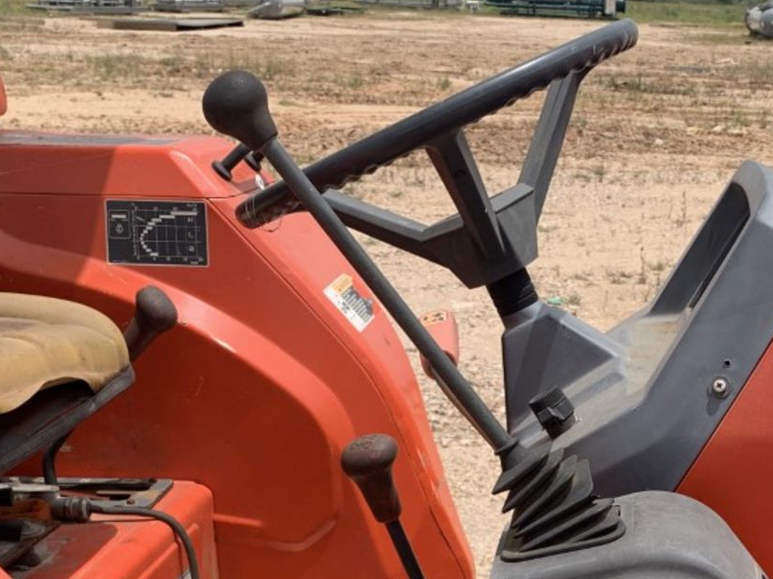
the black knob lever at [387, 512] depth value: 1.94m
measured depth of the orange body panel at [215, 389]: 2.33m
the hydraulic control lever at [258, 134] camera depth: 1.61m
